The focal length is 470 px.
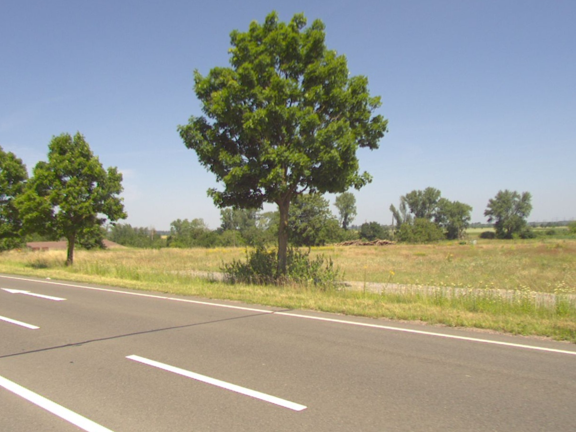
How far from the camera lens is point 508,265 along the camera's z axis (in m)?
27.0

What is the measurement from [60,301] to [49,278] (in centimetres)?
902

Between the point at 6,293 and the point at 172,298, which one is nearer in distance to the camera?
the point at 172,298

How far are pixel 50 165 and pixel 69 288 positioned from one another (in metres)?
12.8

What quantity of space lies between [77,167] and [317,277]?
15.9 metres

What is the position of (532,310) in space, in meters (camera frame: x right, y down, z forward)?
(4.69, 1.77, 9.17)

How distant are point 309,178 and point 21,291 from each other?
9.66 meters

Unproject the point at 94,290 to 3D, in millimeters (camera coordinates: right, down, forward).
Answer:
(-6085, 2272, 14714)

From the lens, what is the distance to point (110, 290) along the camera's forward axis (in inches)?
567

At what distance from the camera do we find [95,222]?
2670 centimetres

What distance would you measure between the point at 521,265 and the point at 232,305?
20692 mm

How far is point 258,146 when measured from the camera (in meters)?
15.1

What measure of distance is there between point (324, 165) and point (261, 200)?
2.65 m

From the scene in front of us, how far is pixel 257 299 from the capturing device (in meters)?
12.0

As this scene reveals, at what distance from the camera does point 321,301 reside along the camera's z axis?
36.7ft

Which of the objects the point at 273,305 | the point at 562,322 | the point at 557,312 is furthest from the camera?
the point at 273,305

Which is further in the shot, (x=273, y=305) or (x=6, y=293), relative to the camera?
(x=6, y=293)

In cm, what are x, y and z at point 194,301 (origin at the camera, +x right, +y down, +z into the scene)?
(-230, 204, 1154)

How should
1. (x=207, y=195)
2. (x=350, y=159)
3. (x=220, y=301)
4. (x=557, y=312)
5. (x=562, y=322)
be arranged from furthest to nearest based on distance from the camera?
(x=207, y=195) > (x=350, y=159) > (x=220, y=301) > (x=557, y=312) > (x=562, y=322)

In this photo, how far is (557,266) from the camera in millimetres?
24173

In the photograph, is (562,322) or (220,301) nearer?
(562,322)

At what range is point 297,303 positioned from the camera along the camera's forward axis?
10.7m

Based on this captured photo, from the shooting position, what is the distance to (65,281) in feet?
60.7
